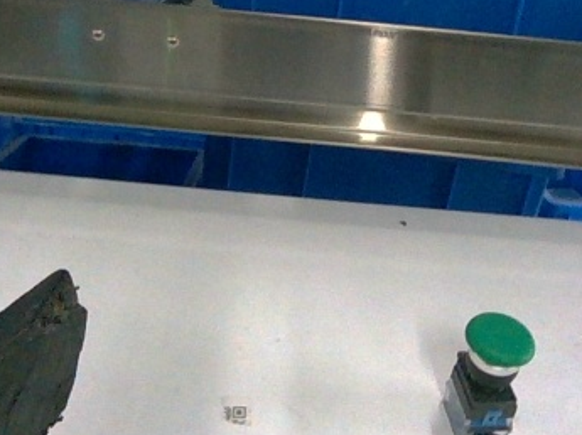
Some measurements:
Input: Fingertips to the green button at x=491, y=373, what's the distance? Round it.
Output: 12 in
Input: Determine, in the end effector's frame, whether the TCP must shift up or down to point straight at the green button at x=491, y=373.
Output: down
